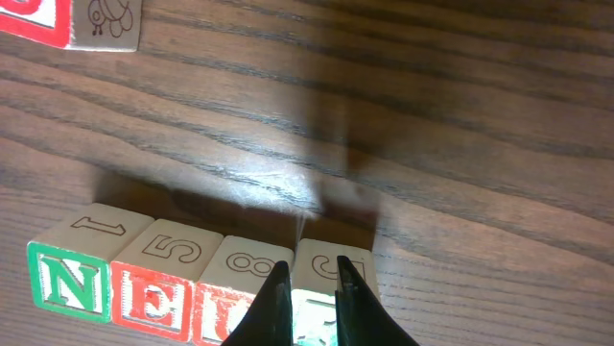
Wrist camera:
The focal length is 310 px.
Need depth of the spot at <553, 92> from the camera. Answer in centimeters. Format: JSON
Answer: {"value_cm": 10.1}
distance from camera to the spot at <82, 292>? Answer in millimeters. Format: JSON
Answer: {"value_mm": 110}
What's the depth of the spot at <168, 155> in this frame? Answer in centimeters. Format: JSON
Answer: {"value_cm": 12.2}
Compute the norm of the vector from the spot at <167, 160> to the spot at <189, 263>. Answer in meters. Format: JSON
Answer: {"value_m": 0.041}
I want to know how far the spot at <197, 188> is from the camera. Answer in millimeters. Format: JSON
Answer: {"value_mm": 126}
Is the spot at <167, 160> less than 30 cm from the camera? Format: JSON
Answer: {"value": true}
